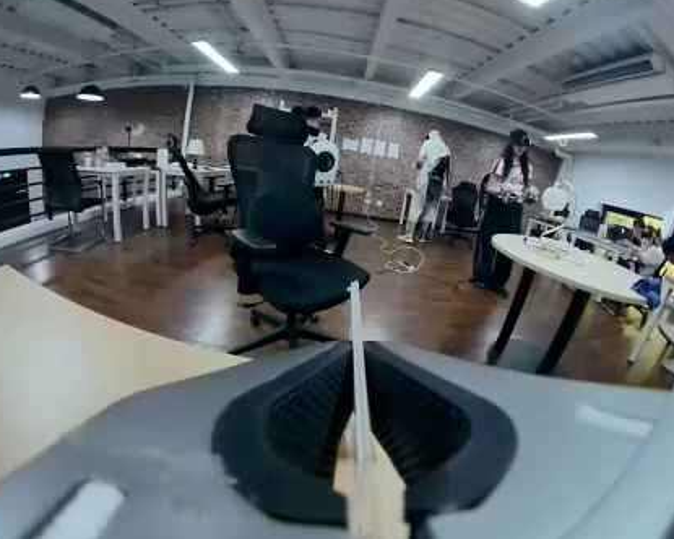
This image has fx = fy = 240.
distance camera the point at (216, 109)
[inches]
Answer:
I'd estimate 140.2 inches.
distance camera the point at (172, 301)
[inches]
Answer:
I'd estimate 60.0 inches.
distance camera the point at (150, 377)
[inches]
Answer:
I'd estimate 9.7 inches.
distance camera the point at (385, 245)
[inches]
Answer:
I'd estimate 126.7 inches.
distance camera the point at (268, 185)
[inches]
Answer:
I'd estimate 41.8 inches.
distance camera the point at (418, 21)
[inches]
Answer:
I'd estimate 68.2 inches.
